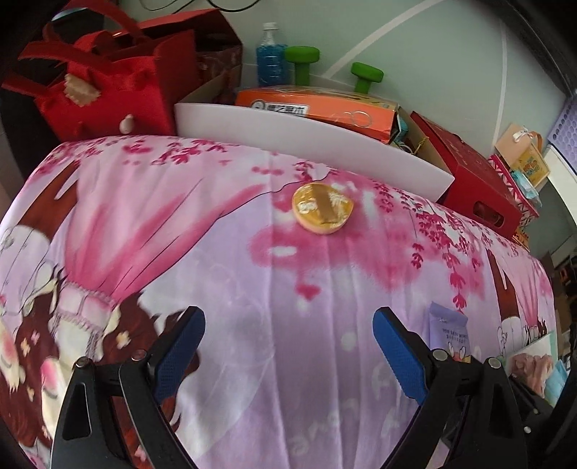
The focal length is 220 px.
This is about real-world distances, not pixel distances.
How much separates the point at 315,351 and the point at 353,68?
52.6 cm

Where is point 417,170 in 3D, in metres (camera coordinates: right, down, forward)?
(0.179, -0.108, 0.255)

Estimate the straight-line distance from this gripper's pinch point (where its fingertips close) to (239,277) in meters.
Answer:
0.041

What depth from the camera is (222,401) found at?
0.342ft

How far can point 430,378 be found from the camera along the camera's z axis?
0.057 metres

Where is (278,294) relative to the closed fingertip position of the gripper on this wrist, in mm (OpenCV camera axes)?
(-6, -3, 19)

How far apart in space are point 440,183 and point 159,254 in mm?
361

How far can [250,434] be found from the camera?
95 mm

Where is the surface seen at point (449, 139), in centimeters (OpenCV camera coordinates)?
(38.5, -25.9, 37.3)

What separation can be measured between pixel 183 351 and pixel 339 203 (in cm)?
16.1

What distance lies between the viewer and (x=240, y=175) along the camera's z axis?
20.6cm

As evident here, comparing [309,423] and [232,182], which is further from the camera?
[232,182]

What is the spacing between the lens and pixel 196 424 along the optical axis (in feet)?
0.301

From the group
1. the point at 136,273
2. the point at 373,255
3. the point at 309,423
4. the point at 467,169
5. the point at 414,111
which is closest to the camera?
the point at 309,423

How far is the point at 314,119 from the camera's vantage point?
0.251 meters

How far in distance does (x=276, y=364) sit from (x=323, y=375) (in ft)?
0.104

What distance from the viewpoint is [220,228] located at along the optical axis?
169 mm

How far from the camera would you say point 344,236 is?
0.191 metres

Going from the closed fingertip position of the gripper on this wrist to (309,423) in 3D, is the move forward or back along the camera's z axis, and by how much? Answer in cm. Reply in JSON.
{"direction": "back", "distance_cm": 2.5}

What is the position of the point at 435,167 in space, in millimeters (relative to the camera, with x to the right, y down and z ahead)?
(213, -116, 251)

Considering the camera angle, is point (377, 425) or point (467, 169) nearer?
point (377, 425)

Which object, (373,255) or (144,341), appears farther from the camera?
(373,255)

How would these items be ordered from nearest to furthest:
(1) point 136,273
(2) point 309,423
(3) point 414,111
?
(2) point 309,423, (1) point 136,273, (3) point 414,111

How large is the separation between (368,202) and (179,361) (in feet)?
0.724

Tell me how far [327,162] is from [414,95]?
0.415 m

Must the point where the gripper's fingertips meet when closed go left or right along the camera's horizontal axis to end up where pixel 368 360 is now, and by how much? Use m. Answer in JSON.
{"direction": "right", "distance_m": 0.057}

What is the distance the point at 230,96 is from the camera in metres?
0.375
